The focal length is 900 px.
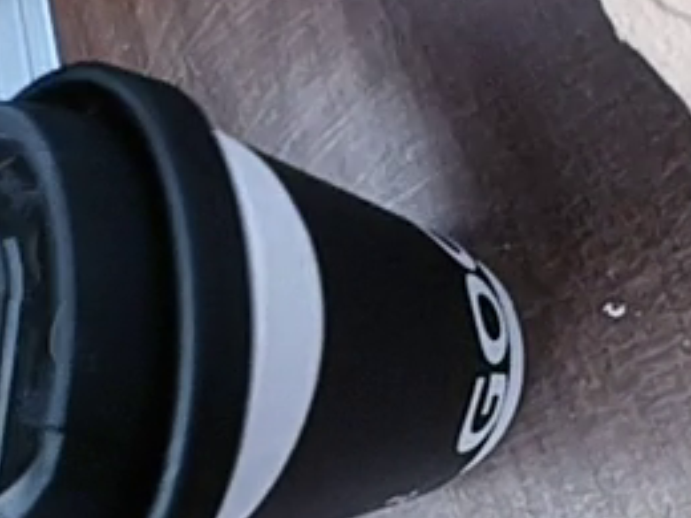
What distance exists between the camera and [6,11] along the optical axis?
369 millimetres

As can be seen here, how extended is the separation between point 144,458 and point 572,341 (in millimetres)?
117

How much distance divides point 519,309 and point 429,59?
7.1 cm

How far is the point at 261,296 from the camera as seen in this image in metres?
0.119

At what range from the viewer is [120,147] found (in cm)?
12.1

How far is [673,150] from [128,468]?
138 mm

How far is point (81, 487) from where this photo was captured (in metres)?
0.110

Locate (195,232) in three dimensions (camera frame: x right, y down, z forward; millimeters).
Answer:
(-19, -3, 113)

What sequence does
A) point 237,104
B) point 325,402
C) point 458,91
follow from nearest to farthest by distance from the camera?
point 325,402 → point 458,91 → point 237,104

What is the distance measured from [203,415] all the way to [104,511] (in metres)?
0.020

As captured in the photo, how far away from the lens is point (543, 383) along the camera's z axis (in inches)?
8.01

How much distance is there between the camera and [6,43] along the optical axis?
0.363 metres

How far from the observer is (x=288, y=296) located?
124 mm

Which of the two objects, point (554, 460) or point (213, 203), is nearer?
point (213, 203)

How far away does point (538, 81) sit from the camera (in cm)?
21.4

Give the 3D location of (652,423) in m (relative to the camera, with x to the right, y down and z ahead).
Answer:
(0.067, 0.035, 0.187)

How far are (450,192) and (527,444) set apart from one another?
6.5cm

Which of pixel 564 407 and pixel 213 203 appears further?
pixel 564 407

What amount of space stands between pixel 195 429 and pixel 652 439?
116 millimetres

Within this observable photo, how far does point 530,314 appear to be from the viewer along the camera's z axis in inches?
8.19

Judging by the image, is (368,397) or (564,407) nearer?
(368,397)

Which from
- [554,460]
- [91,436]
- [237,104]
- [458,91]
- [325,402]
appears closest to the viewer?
[91,436]

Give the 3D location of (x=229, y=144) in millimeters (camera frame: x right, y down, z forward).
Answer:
(-17, -17, 130)
